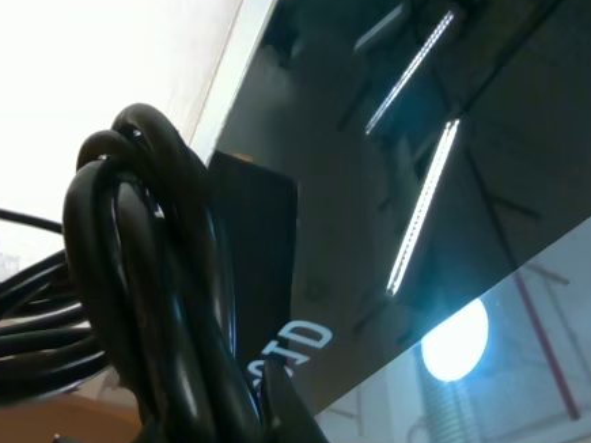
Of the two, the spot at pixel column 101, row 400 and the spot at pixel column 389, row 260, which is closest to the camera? The spot at pixel column 389, row 260
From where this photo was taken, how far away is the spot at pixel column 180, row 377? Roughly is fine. 7cm
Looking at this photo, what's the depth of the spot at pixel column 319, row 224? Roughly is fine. 59cm
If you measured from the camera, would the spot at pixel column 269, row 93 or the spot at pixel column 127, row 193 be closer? The spot at pixel column 127, row 193
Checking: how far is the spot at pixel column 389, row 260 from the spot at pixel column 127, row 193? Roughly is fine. 58cm
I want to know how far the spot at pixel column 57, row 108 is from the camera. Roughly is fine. 42cm
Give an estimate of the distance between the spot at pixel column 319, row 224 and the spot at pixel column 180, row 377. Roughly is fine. 53cm
